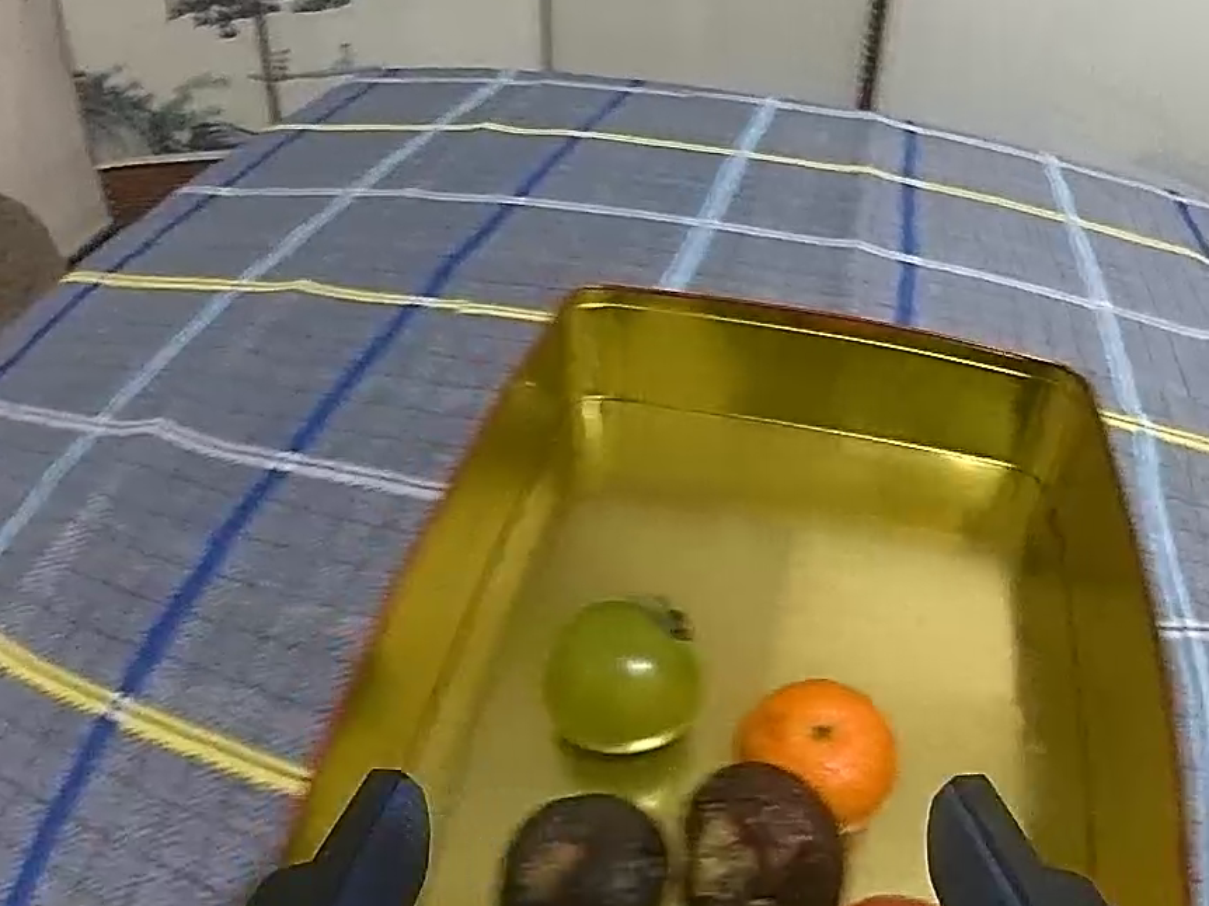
The span of the green tomato @ 619,666 from edge to edge is 3.6 cm.
From the lens, the dark fruit @ 759,830 is about 16.5 cm away.
The depth of the tangerine @ 814,729 is 18.8 cm.
